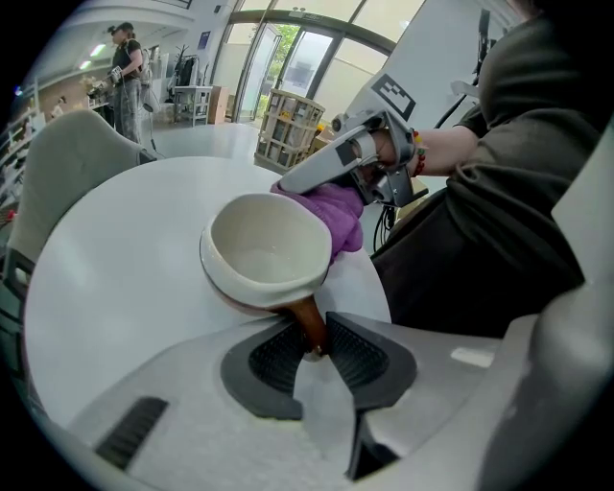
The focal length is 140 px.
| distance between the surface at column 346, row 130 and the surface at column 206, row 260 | 201 mm. |
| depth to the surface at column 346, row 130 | 153 mm. |
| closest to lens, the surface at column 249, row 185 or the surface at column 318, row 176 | The surface at column 318, row 176. |
